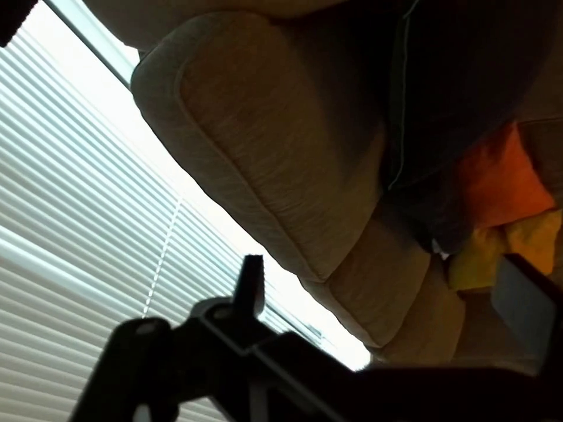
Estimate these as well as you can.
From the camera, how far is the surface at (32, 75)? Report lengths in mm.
765
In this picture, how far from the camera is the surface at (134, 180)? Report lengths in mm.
948
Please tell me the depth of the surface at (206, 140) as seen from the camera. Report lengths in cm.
70.6
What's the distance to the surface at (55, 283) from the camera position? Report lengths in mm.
755
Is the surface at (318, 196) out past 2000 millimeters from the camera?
no
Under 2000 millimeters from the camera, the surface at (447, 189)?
yes
